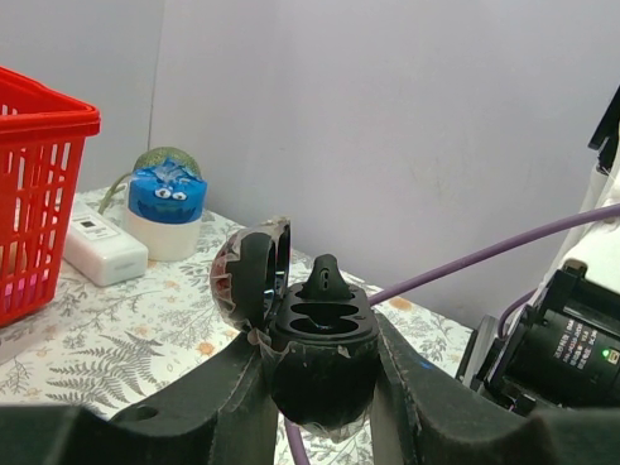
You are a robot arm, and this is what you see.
Which is farther away in this picture, the surface at 159,348 or the surface at 345,375?
The surface at 159,348
Camera-to-surface at 38,24 range?
756 mm
The surface at 105,262: less than 400 mm from camera? Yes or no?
No
Checking: how far is the surface at 46,369 from my camera right now?
503 mm
does the surface at 1,82 sit further than 280 mm away from the lens
Yes or no?
Yes
Depth estimate for the surface at 461,80, please.
748 mm
